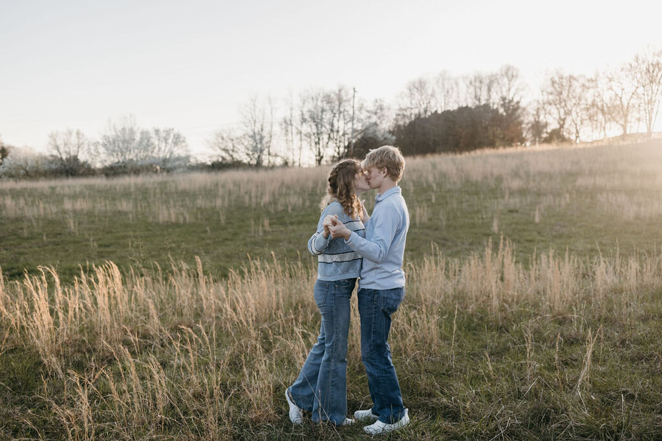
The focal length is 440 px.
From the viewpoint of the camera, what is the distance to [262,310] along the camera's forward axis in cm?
601

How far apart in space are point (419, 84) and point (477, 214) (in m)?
43.6

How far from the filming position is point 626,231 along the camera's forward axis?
43.2ft

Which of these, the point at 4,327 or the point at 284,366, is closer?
the point at 284,366

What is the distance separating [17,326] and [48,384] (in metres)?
1.66

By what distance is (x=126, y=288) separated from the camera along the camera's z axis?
23.8ft

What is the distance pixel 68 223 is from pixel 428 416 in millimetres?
15886

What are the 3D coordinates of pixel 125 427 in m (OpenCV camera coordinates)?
(-1.55, 1.56, 3.34)

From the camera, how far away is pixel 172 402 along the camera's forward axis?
3770 millimetres

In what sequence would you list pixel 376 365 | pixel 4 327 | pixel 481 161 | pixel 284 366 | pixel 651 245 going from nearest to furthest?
pixel 376 365
pixel 284 366
pixel 4 327
pixel 651 245
pixel 481 161

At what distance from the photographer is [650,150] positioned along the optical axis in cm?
2442

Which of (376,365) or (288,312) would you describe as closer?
(376,365)

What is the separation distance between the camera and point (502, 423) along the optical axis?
11.1 ft

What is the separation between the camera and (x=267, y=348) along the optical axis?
5074 millimetres

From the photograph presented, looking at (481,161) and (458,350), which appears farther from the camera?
(481,161)

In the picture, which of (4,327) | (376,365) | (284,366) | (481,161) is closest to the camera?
(376,365)

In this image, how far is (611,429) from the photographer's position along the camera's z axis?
3201 millimetres

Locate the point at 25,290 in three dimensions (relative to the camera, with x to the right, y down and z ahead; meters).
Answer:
(-5.80, 1.33, 8.41)

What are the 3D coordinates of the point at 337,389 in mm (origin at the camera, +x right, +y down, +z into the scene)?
(51, 1266, 3312)

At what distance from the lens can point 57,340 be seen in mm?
5168

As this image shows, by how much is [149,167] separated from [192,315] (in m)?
41.9

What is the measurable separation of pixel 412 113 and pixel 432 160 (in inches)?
1134

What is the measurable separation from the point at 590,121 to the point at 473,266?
4855 cm
